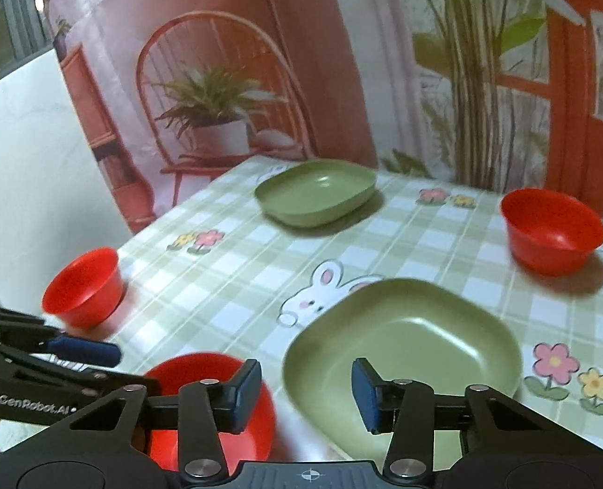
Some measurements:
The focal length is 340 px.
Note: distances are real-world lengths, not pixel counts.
> What is the distance between the spot at pixel column 490, row 115 and the spot at pixel column 69, row 290, measured point to point?
Approximately 62.4 centimetres
> ok so the spot at pixel column 69, row 290 and the spot at pixel column 494, row 368, which one is further away from the camera in this shot
The spot at pixel column 69, row 290
> Based on this photo, what's the distance between the spot at pixel column 428, row 226 and the spot at pixel column 490, row 81?
Approximately 23.2 centimetres
